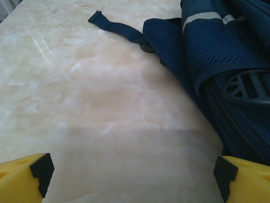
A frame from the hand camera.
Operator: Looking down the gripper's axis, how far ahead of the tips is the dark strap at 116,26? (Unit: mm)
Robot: 225
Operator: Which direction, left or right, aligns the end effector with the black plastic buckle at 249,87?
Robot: right
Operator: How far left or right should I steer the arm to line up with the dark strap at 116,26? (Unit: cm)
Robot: 2.8 to the left
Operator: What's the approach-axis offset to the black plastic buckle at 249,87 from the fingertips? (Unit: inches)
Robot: 1.5
